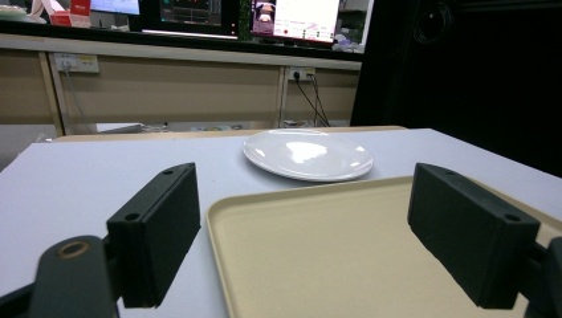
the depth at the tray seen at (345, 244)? ~26.9cm
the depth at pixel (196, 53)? ~135.8cm
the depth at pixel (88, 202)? ~28.8cm
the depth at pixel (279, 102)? ~161.3cm
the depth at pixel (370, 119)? ~149.9cm
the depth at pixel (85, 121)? ~134.5cm
